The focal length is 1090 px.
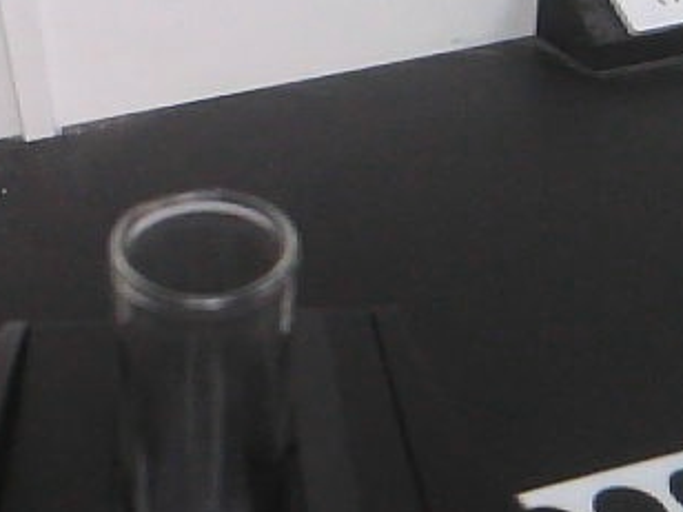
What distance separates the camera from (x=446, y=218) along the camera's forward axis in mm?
719

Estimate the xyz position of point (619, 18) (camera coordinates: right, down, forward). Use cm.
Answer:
(22.0, -18.9, 89.5)

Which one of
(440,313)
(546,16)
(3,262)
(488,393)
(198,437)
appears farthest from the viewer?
(546,16)

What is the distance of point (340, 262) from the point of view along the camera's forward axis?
0.68 metres

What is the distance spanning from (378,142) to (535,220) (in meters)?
0.14

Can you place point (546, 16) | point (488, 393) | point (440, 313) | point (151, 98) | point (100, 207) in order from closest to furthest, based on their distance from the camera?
1. point (488, 393)
2. point (440, 313)
3. point (100, 207)
4. point (151, 98)
5. point (546, 16)

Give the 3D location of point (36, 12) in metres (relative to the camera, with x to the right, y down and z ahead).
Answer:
(-0.225, -0.180, 0.784)

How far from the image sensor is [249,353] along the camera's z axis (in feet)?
0.31

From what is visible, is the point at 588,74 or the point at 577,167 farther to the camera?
the point at 588,74

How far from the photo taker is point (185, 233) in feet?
0.33

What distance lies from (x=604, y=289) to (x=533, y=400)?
0.11 metres

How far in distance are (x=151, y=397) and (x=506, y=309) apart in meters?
0.56

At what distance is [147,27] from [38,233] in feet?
0.67

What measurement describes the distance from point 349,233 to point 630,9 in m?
0.35

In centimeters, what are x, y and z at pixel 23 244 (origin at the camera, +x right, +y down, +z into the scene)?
(-20.7, -0.5, 70.1)

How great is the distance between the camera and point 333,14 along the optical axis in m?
0.88

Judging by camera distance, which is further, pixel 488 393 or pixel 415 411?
pixel 488 393

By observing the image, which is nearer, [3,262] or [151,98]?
[3,262]

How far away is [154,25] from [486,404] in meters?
0.41

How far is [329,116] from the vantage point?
2.760ft

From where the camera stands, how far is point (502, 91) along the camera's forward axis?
2.857 feet

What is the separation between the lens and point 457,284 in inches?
25.99

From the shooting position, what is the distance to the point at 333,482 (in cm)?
9.2
